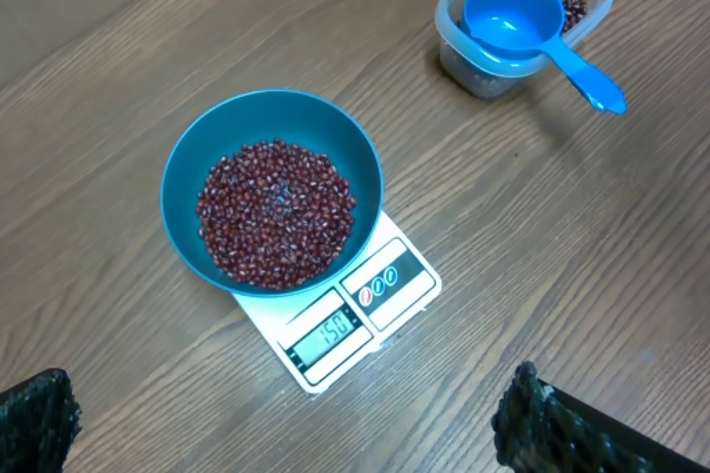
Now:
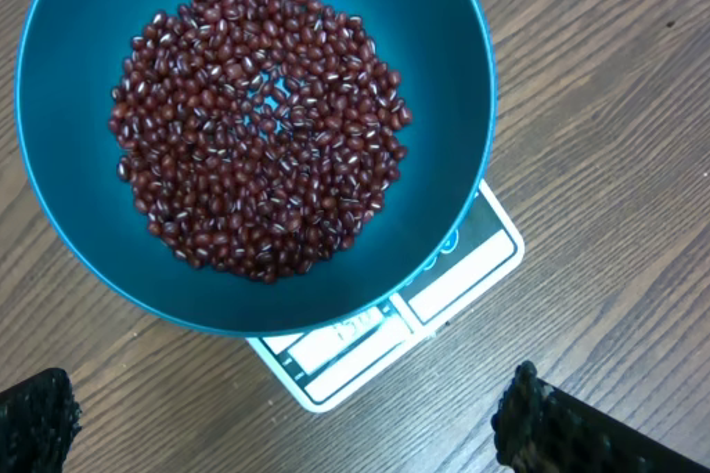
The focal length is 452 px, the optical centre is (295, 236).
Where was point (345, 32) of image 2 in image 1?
[319, 162]
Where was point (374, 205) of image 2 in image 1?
[338, 248]
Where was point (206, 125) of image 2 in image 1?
[246, 209]
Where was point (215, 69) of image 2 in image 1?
[251, 181]
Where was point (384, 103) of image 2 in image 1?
[341, 195]
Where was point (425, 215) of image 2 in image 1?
[359, 243]
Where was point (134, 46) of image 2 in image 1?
[211, 171]
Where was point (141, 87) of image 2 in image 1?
[213, 191]
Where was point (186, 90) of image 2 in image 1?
[236, 192]
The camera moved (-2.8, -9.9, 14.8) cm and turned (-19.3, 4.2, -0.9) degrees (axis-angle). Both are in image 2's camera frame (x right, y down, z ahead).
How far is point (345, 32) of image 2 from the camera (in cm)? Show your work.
In image 1: (319, 162)
Lens distortion: small
With the camera's turn undone = (319, 162) rotated by (19.3, -4.2, 0.9) degrees = (289, -10)
Shift in x = 289 − 345 = -56 px
Pixels from centre = 289 − 295 = -6 px
Depth = (focal length × move right − pixels from centre × move ahead) ÷ shift = (452 × (-2.8) − (-6) × 14.8) ÷ (-56) = (-1265.6 − (-88.8)) ÷ (-56) = -1176.8 ÷ (-56) = 21.0 cm
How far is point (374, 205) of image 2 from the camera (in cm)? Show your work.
In image 1: (338, 248)
Lens distortion: small
With the camera's turn undone = (338, 248) rotated by (19.3, -4.2, 0.9) degrees = (307, 92)
Shift in y = 92 − 205 = -113 px
Pixels from centre = 92 − 236 = -144 px
Depth = (focal length × move down − pixels from centre × move ahead) ÷ shift = (452 × (-9.9) − (-144) × 14.8) ÷ (-113) = (-4474.8 − (-2131.2)) ÷ (-113) = -2343.6 ÷ (-113) = 20.7 cm
